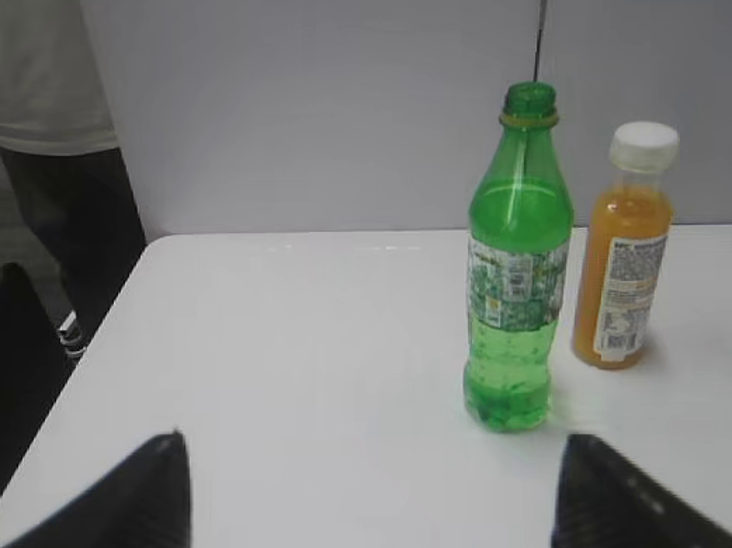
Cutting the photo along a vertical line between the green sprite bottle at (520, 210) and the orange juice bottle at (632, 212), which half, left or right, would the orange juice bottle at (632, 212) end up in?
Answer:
right
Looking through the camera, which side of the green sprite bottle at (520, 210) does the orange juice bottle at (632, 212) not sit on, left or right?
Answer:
left
